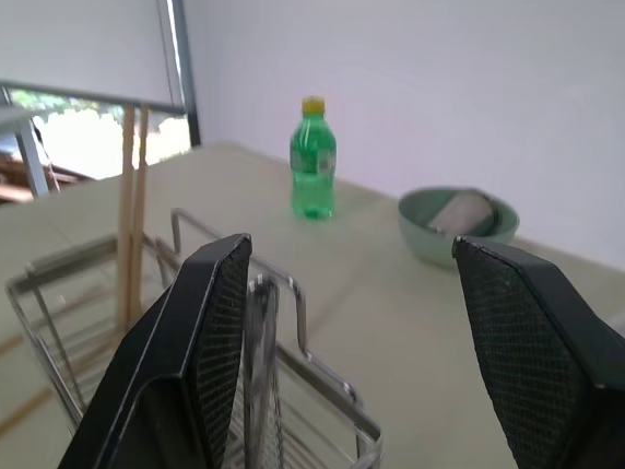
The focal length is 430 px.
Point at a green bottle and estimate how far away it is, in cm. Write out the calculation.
Position in the image: (313, 143)
Edge pixels: (310, 217), (315, 97)
Span in pixels = √((315 − 310)² + (217 − 97)²) = 120 px
True span ≈ 17.0 cm
Distance from the camera = focal length × true span / span in pixels = 430 × 17.0 / 120 = 60.9 cm
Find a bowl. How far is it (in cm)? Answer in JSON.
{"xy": [417, 208], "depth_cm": 57.8}
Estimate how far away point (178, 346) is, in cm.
6.1
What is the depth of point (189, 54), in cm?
100.3
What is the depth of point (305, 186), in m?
0.60
